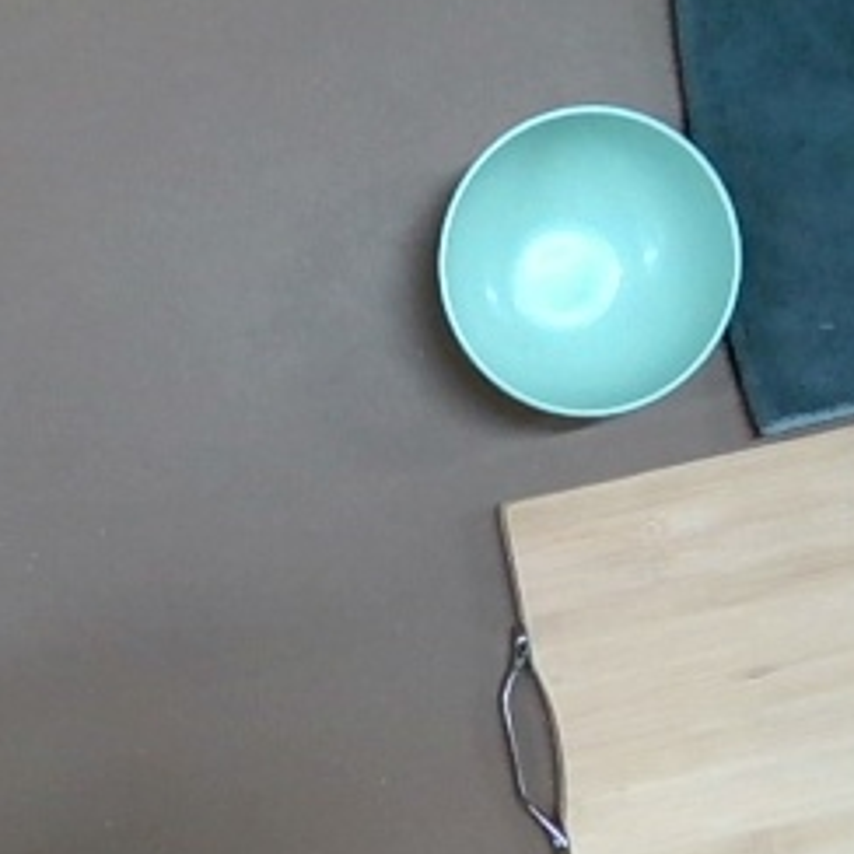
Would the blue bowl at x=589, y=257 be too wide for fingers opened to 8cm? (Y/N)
Y
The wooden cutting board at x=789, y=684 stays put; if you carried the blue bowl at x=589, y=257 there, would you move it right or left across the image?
right
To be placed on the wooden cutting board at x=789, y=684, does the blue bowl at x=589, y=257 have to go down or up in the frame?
down
